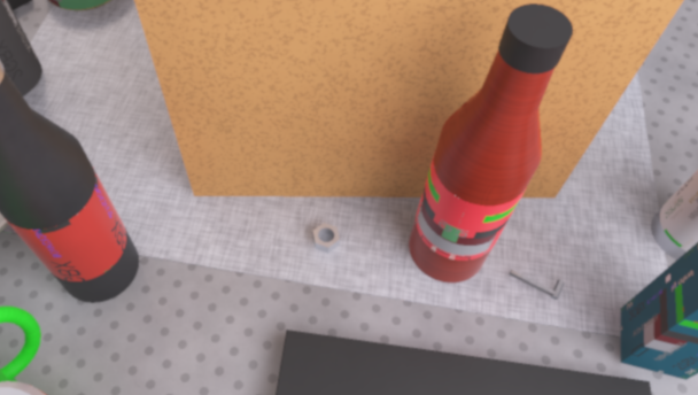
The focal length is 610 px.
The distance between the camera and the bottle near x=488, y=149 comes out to 13.4 inches.
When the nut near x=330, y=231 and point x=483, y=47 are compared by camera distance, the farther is the nut near x=330, y=231.
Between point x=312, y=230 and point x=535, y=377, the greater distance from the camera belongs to point x=312, y=230.
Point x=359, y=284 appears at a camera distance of 18.4 inches.
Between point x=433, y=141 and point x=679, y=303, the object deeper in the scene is point x=433, y=141.
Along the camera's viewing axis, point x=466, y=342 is 17.7 inches out.
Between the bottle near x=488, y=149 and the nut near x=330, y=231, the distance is 7.0 inches.
